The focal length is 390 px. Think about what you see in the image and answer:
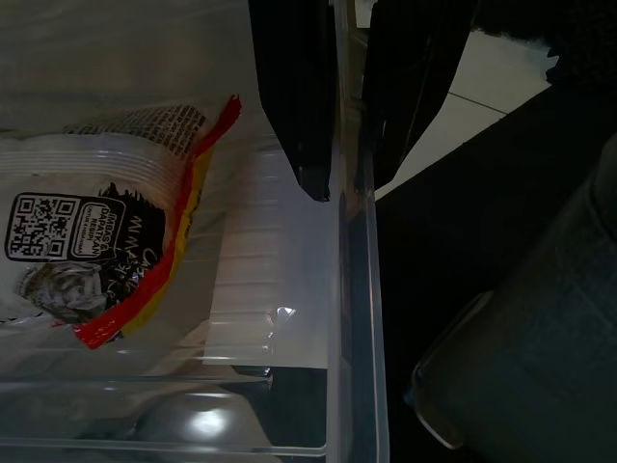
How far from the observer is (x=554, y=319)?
0.563 feet

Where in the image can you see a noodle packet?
(107, 236)

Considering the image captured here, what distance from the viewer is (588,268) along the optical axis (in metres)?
0.154

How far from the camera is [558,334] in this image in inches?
6.79

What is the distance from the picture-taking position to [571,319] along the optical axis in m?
0.166

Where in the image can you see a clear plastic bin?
[357,367]

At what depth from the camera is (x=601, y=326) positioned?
158 millimetres
